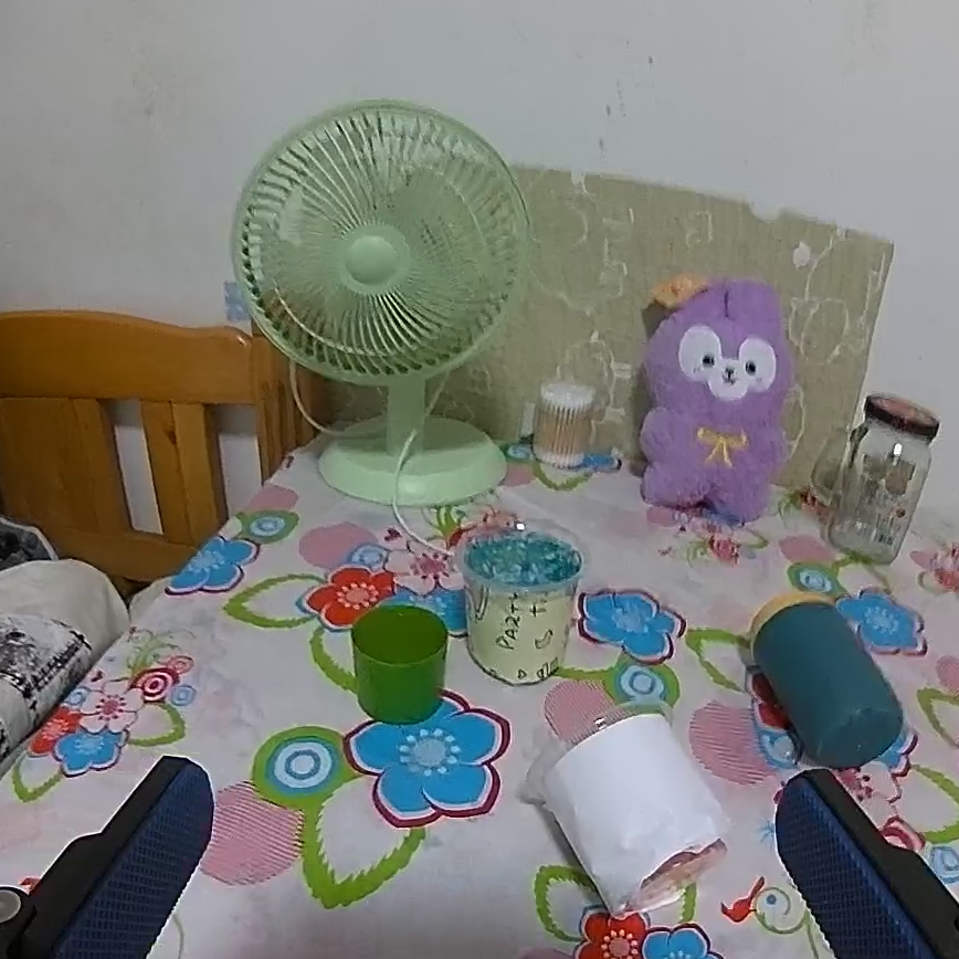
| proximity winner the purple plush toy vs the green desk fan | the green desk fan |
| range to the green cup | 37.4 cm |
| the green cup breadth | 4.7 cm |
| the green cup at pixel (400, 643)–the green desk fan at pixel (381, 239) distance | 26.7 cm |
